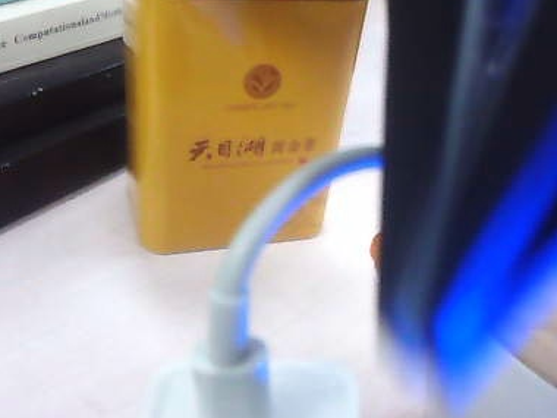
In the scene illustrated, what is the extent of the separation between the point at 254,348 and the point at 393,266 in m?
0.028

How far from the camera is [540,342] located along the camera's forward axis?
0.528 ft

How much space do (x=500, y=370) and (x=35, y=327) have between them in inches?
6.53

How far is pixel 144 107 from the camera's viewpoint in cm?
25.1

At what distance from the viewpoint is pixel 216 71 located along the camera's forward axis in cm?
23.8

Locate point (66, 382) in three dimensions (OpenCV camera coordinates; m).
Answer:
(-0.072, 0.059, 0.233)

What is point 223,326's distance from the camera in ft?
0.277

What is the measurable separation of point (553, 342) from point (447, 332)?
0.352 ft

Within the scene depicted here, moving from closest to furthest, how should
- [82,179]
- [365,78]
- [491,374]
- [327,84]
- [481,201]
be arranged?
[481,201]
[491,374]
[327,84]
[82,179]
[365,78]

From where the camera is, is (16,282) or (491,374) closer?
(491,374)

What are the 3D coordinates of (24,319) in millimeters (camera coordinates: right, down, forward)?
(-93, 40, 252)

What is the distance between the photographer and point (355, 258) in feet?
0.980

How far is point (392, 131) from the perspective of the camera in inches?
2.92

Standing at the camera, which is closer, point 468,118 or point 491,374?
point 468,118

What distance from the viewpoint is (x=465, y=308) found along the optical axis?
68 millimetres

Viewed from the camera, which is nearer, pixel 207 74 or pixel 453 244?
pixel 453 244

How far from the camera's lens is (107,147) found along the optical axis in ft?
1.048

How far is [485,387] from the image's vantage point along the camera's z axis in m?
0.181

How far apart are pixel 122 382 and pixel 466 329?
0.616 feet

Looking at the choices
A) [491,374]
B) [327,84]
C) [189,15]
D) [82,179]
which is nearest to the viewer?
[491,374]

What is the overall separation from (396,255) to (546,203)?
0.057 ft

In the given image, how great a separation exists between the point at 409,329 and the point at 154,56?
18.5cm

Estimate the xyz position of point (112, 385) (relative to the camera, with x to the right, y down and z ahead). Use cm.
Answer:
(-5.7, 6.1, 23.5)
